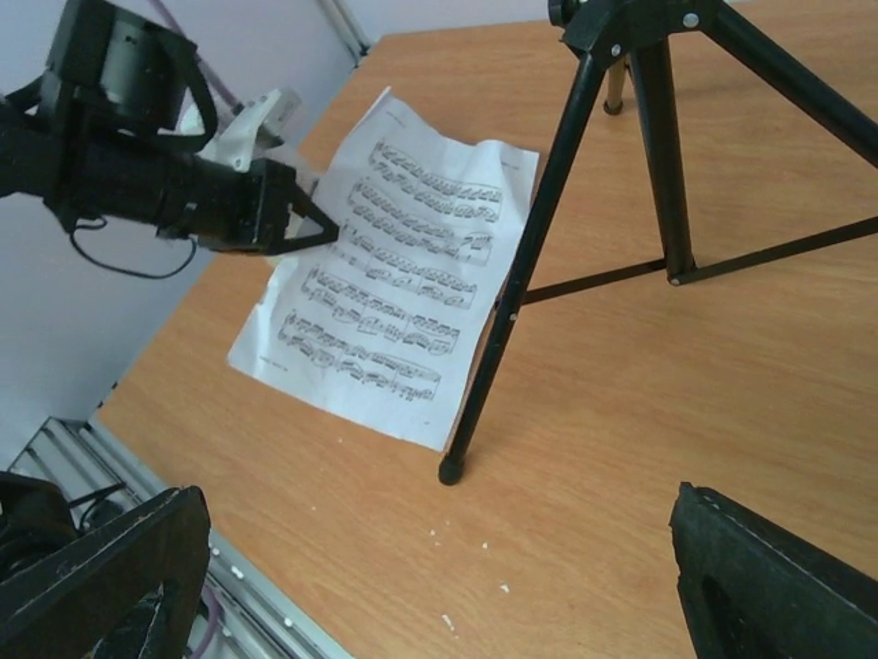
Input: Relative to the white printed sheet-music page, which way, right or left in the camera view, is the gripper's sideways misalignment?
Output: right
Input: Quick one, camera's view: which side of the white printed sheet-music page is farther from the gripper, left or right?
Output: left
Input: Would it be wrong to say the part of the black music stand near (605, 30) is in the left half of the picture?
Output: yes
